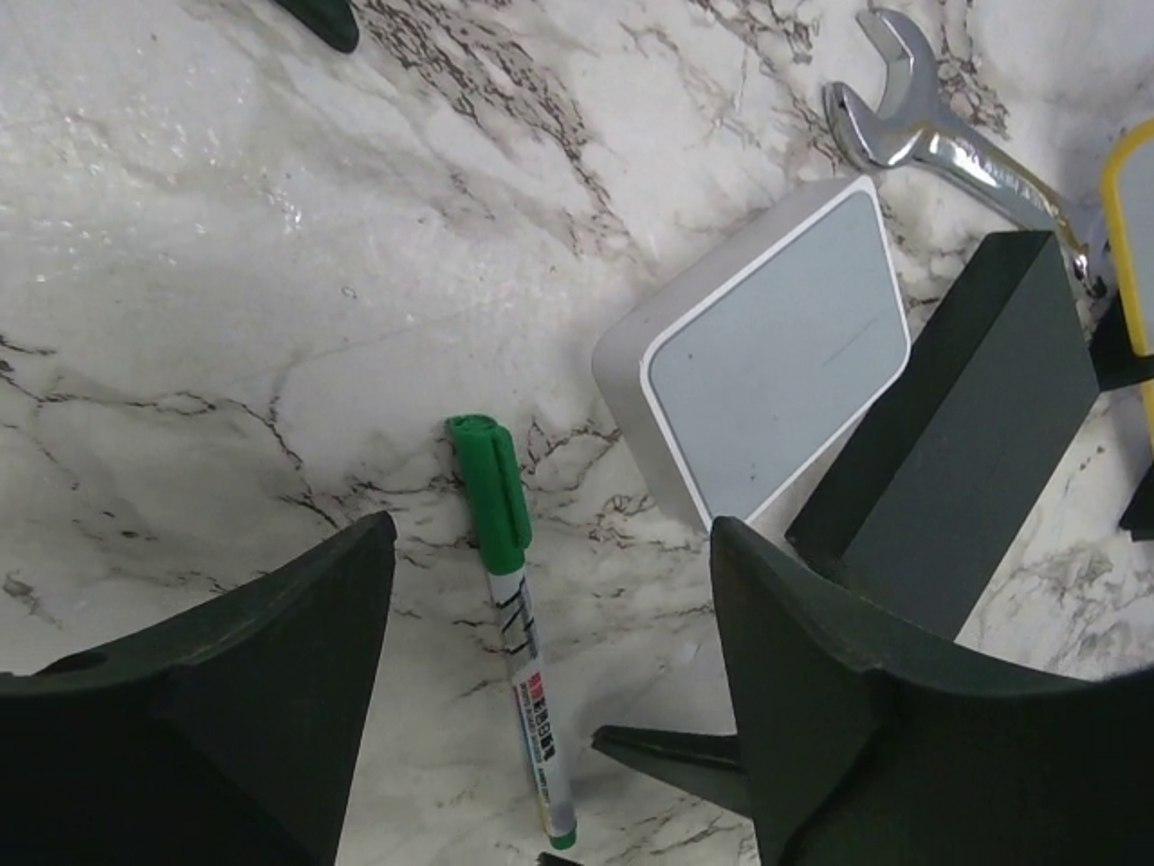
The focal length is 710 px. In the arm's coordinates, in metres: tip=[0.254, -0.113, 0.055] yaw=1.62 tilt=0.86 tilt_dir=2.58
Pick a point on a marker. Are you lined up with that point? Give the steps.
Marker: at (482, 442)
Where the gripper would land if lowered straight down: (476, 492)
Offset right in the image ≈ 0.001 m
Offset up in the image ≈ 0.013 m
Image right, in the arm's axes = (cos(yaw), sin(yaw)) = (cos(1.62), sin(1.62)) = (-0.049, 0.999)
Image up, in the arm's axes = (-sin(yaw), cos(yaw)) = (-0.999, -0.049)
Move = offset right × image right + offset up × image up = 0.001 × (-0.049, 0.999) + 0.013 × (-0.999, -0.049) = (-0.013, 0.000) m
Target = tip + move = (0.254, -0.113) + (-0.013, 0.000) = (0.241, -0.113) m
Distance to move = √((-0.013)² + 0.000²) = 0.013 m
Lined up (within 0.02 m)? 0.013 < 0.02, so yes
